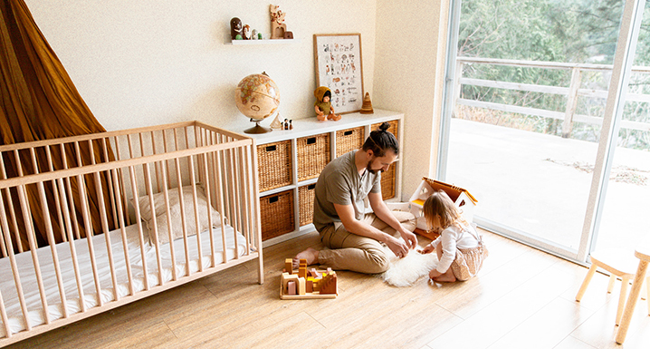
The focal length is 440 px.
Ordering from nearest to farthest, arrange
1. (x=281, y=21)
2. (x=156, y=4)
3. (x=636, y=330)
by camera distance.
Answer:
(x=636, y=330)
(x=156, y=4)
(x=281, y=21)

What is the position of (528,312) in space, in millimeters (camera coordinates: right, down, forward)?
(1008, 683, 2188)

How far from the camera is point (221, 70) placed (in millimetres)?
2814

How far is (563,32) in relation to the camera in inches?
102

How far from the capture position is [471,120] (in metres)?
3.15

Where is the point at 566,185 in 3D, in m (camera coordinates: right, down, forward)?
(1.54, 0.07, 2.81)

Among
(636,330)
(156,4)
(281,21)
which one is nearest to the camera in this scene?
(636,330)

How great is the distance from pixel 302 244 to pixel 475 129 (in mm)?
1476

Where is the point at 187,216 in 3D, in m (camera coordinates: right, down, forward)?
(-0.76, 0.23, 2.43)

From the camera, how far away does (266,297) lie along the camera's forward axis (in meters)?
2.33

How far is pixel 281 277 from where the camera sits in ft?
8.23

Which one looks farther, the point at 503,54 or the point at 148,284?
the point at 503,54

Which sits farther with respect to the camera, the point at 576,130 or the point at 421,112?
the point at 421,112

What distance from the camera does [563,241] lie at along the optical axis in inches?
111

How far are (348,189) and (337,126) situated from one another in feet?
2.23

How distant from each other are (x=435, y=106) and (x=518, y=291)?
4.72 ft

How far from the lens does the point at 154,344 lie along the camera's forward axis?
199cm

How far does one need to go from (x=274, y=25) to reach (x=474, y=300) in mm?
2090

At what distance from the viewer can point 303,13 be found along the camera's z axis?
3100 millimetres

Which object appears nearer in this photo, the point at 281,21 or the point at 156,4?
the point at 156,4

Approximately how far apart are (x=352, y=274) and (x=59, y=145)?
1.73 metres

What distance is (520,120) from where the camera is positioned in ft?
9.47

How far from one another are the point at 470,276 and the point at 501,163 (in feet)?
3.40
